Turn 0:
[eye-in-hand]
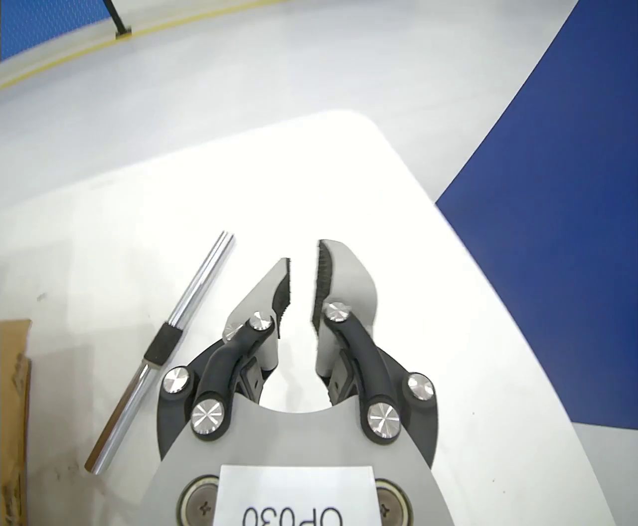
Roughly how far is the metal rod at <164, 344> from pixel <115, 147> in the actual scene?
Roughly 1.48 m
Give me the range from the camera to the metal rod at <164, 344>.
Roughly 0.21 m
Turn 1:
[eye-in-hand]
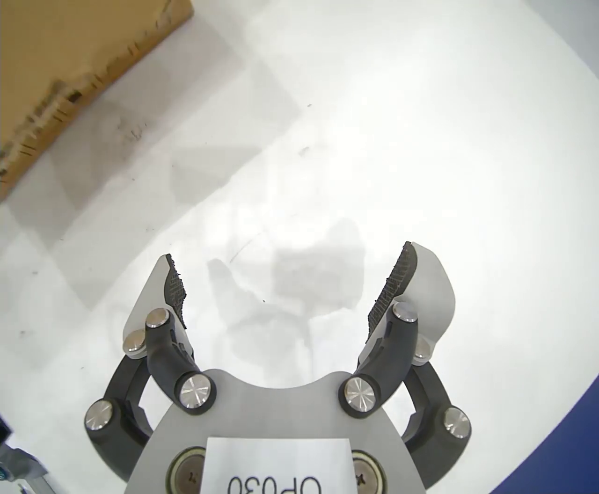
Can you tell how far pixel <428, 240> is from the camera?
Roughly 0.68 m
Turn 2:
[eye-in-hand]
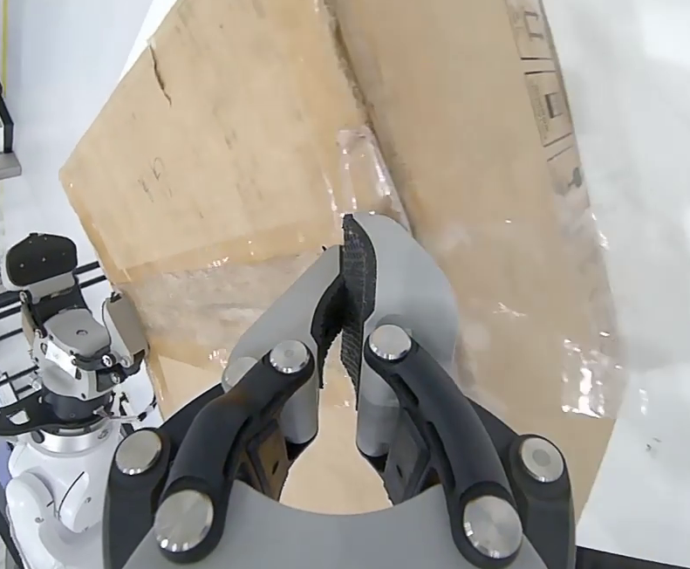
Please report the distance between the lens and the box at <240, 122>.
Roughly 0.15 m
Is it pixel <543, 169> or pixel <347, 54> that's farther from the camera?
Pixel <543, 169>
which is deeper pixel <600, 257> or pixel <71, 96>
Pixel <71, 96>
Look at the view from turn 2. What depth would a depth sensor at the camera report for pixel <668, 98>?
Roughly 0.17 m
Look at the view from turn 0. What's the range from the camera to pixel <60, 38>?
Roughly 1.65 m
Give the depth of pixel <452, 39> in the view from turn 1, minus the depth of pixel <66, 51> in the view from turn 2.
-1.53 m
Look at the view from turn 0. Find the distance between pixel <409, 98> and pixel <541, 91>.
Roughly 1.21 m
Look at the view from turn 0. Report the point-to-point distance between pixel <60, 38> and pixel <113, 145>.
Roughly 1.54 m
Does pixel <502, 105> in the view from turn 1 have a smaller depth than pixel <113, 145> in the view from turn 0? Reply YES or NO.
YES
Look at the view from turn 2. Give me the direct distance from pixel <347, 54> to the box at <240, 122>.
Roughly 0.05 m
